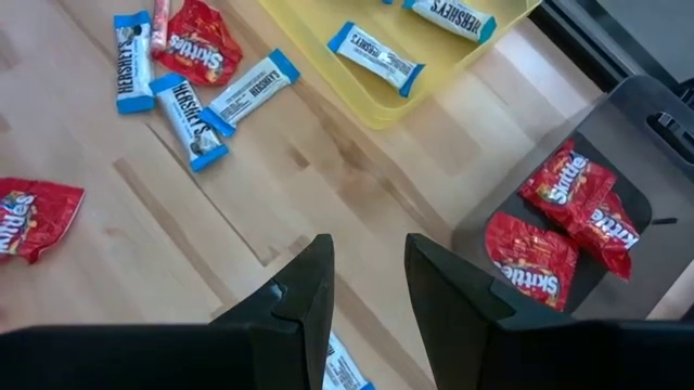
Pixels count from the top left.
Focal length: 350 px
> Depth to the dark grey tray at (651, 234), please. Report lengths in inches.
That's 12.4 inches.
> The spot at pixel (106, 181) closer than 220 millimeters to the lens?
No.
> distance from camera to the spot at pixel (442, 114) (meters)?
It's 0.333 meters away.
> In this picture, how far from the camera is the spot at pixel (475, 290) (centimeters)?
Roughly 6.9 centimeters from the viewpoint.
